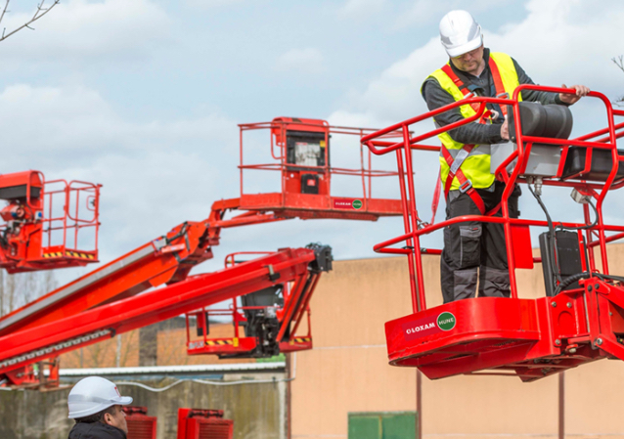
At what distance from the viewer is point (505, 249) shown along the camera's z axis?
32.7 feet

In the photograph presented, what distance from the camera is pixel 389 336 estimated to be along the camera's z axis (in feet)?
32.6

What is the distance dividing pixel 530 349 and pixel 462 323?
18.1 inches

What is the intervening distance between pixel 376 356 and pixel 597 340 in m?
21.1

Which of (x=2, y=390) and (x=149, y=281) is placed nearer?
(x=149, y=281)

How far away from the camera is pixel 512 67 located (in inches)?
421

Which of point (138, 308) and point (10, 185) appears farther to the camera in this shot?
point (10, 185)

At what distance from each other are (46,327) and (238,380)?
1148 cm

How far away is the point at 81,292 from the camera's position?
78.5ft

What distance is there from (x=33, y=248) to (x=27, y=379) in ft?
7.23

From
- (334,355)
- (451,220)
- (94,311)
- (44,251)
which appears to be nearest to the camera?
(451,220)

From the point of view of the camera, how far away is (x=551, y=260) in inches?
357

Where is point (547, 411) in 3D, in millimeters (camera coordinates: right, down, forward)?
(4057, 3307, 26040)

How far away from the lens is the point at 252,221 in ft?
71.7

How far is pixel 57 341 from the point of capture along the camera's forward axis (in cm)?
2040

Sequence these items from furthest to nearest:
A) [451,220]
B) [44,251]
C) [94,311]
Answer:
[44,251]
[94,311]
[451,220]

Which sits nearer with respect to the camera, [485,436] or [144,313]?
[144,313]

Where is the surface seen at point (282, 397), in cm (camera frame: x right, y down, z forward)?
(-61, 364, 3090)

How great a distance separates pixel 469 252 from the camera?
9754 millimetres

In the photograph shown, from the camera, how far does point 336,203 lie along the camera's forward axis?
21.5 meters

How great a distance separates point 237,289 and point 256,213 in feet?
3.76

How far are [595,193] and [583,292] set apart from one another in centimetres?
152

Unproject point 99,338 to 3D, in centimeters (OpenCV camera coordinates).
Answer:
(-293, 164, 2077)
